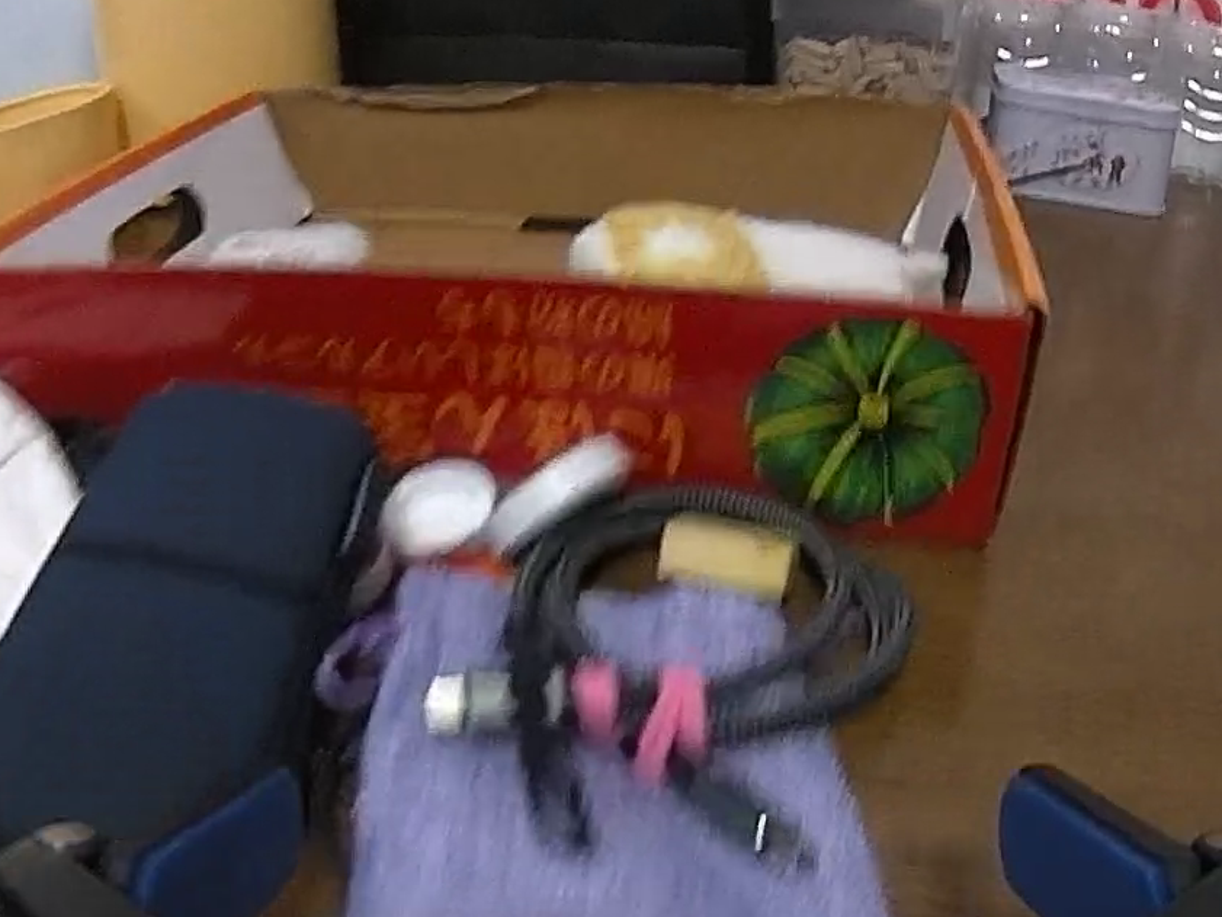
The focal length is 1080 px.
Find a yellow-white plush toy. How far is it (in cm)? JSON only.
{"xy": [719, 246], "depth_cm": 31.4}
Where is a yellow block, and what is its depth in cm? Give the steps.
Pixel: (719, 557)
Endpoints: (660, 542), (792, 570)
Apparent span = √((792 − 660)² + (570 − 542)²) = 135 px
True span ≈ 3.3 cm
Depth = focal length × true span ÷ apparent span = 1080 × 3.3 ÷ 135 = 26.4 cm
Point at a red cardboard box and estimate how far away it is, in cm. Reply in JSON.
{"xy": [502, 366], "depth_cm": 27.4}
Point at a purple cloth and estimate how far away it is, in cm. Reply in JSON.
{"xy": [632, 906], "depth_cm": 18.1}
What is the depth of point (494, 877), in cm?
18.4
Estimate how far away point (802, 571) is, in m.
0.273
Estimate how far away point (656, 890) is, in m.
0.184
